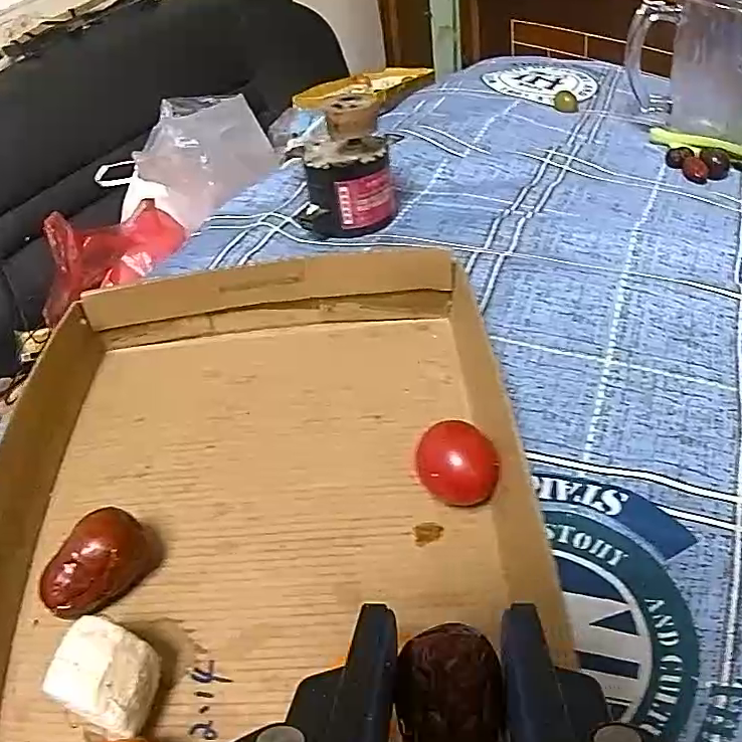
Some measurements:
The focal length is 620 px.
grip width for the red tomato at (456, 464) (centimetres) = 3
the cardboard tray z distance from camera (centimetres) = 27
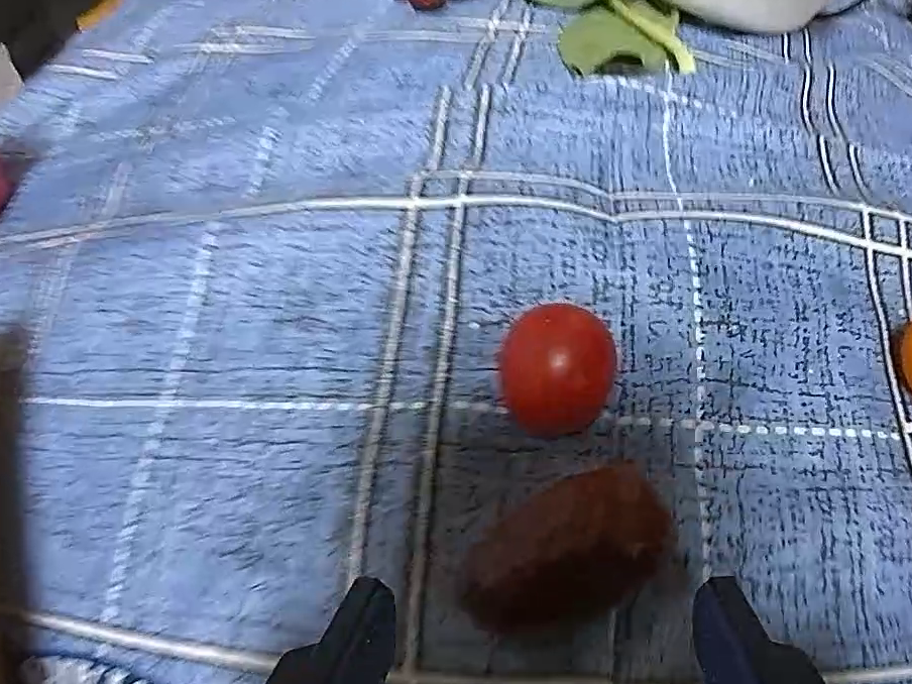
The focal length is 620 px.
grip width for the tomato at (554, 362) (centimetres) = 3
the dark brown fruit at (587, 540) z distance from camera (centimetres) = 12
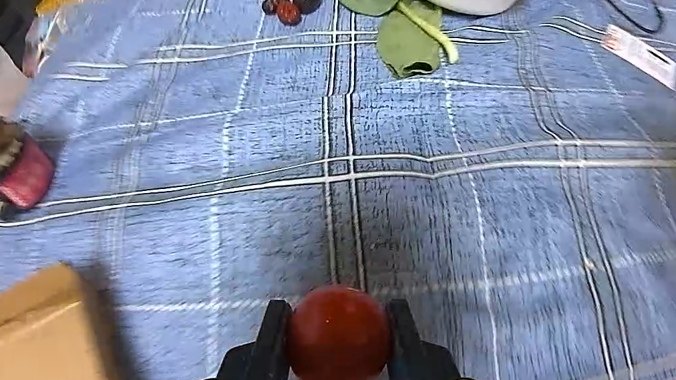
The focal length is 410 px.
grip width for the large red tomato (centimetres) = 3
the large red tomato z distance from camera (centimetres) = 10
